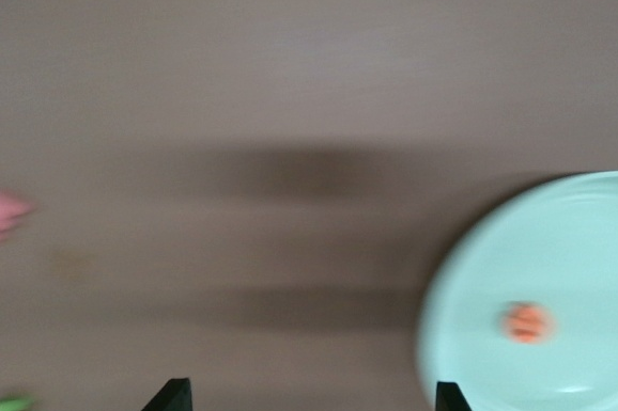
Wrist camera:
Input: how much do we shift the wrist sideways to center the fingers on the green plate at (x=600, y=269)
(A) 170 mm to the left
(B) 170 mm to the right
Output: (B)
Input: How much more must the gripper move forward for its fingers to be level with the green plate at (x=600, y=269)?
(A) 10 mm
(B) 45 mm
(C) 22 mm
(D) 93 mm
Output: (D)
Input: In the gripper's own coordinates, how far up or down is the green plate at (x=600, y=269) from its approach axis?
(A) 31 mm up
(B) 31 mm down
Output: (A)
